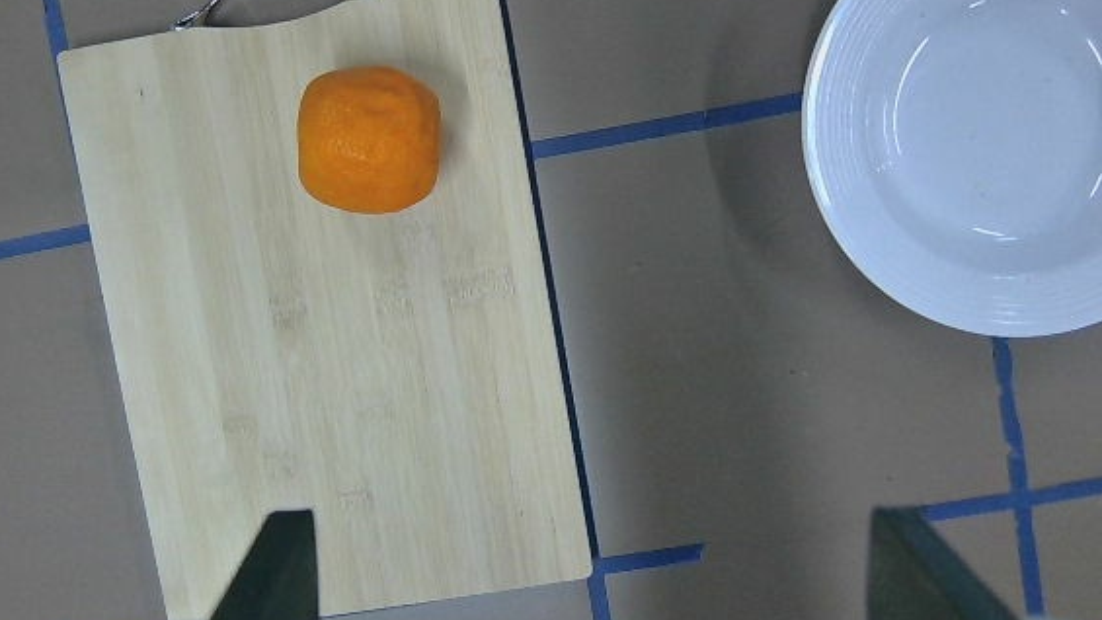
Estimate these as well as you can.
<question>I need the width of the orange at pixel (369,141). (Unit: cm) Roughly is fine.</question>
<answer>roughly 7 cm</answer>
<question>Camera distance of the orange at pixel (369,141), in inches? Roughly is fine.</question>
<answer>Depth: 16 in.</answer>
